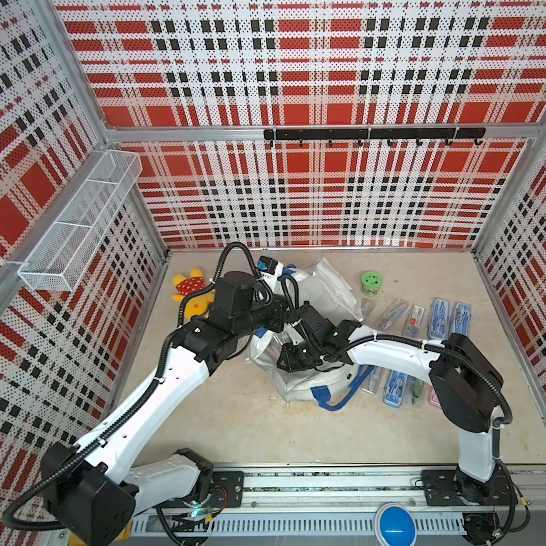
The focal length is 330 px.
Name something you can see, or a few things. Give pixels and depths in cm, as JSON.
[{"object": "white wire mesh basket", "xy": [58, 261], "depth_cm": 69.5}, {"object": "green lidded small jar", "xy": [371, 280], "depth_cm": 108.3}]
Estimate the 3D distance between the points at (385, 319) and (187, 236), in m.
0.775
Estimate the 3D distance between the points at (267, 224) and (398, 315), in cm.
55.8
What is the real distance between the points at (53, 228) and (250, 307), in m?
0.465
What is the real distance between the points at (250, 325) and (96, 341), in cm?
54.3
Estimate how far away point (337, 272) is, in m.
0.908
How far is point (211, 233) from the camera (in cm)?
123.2
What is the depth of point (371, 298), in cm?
109.1
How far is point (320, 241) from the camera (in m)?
1.281
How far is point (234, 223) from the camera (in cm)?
120.6
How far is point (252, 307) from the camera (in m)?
0.634
